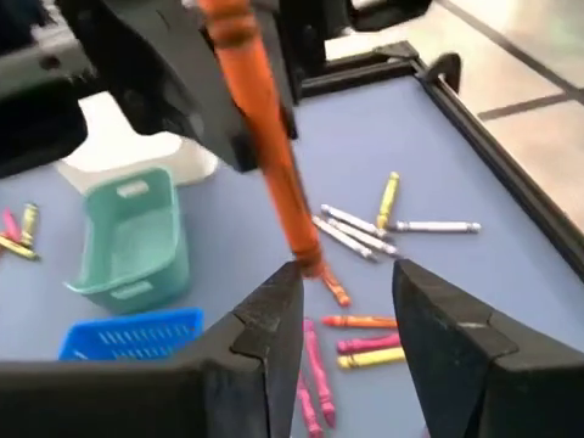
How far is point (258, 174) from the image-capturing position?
0.51 meters

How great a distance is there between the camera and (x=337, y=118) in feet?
1.86

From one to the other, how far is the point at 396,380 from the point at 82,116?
27.3cm

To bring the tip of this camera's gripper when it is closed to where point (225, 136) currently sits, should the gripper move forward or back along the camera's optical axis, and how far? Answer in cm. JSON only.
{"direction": "back", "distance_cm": 2.2}

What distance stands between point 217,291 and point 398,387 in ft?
0.63

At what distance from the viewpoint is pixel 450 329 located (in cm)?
6.9

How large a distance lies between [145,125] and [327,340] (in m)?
0.25

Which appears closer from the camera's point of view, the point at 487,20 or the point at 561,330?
the point at 561,330

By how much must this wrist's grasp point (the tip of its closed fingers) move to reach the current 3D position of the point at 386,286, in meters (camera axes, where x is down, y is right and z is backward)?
(0.044, 0.071, -0.252)

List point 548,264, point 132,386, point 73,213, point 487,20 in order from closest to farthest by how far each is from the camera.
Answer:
point 132,386 < point 548,264 < point 73,213 < point 487,20

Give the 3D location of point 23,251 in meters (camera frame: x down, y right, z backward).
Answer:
(0.038, -0.314, -0.474)

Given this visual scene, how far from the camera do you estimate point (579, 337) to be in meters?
0.30

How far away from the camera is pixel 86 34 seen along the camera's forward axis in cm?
11.3

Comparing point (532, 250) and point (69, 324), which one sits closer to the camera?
point (532, 250)

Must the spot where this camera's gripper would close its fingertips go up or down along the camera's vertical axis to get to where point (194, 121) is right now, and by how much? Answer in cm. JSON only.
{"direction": "up", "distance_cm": 4.4}

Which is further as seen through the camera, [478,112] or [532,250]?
[478,112]

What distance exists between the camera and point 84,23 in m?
0.11

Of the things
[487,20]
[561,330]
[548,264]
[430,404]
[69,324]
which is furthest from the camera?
[487,20]

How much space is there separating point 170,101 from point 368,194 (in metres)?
0.35

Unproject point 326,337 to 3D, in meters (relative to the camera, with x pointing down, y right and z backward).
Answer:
(0.101, 0.030, -0.337)

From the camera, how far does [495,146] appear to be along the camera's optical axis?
44.5 cm

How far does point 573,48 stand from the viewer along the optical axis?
229.1 centimetres

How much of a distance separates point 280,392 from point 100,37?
107 mm

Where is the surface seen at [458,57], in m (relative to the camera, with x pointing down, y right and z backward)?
(-0.240, 0.247, -0.574)

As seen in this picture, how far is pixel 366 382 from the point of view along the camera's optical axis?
0.30m

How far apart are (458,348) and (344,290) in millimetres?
304

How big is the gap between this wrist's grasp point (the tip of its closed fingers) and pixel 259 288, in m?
0.03
